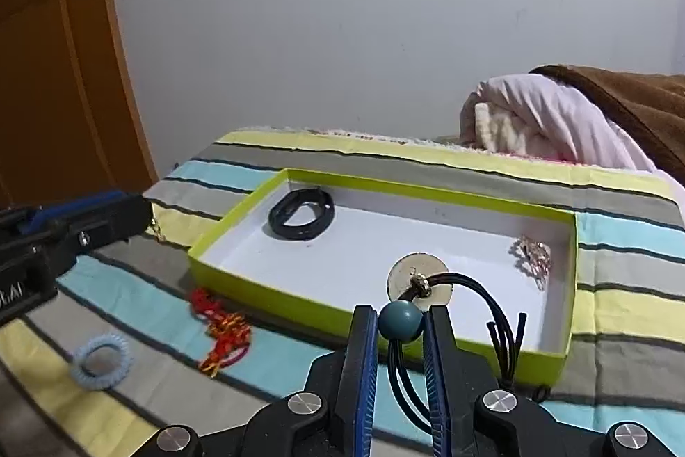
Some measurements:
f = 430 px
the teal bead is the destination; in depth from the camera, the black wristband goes closer
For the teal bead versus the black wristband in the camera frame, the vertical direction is down.
